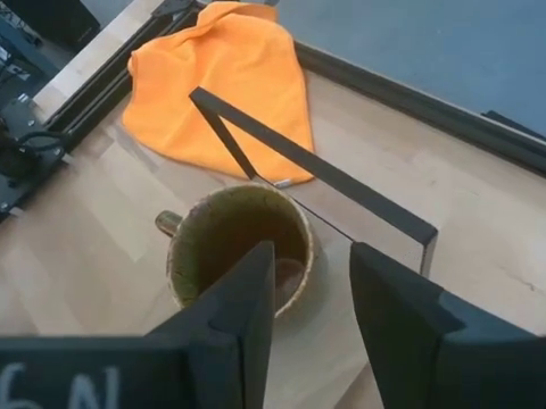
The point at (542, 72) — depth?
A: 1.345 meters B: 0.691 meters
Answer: A
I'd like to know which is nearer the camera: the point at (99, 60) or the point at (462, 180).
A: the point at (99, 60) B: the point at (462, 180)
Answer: B
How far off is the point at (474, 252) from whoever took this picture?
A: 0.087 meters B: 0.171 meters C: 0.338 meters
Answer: C
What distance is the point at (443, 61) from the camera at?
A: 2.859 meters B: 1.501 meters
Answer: B
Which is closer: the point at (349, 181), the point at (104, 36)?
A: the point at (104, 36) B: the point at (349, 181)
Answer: B
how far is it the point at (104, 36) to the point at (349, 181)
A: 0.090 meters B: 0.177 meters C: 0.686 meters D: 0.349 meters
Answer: C
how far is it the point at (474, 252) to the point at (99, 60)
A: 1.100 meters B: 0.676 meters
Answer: B
